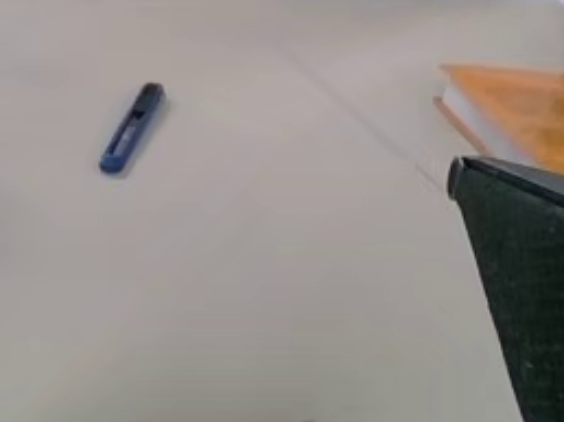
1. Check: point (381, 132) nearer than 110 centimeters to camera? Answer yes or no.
yes
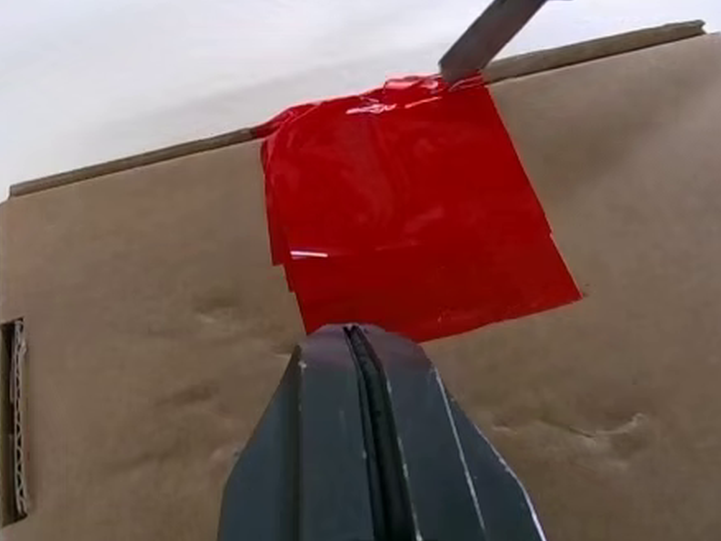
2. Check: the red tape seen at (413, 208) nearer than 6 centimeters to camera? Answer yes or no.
no
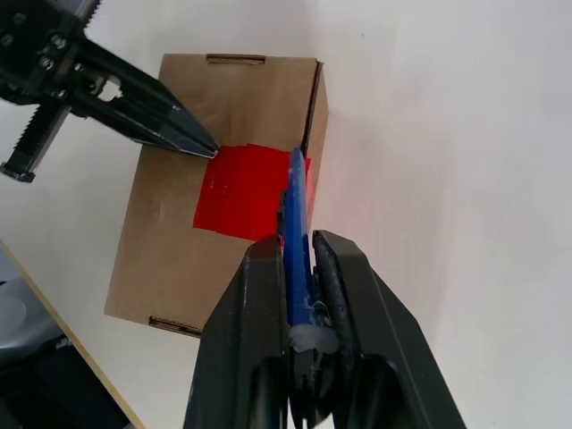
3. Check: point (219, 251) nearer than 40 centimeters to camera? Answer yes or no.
yes
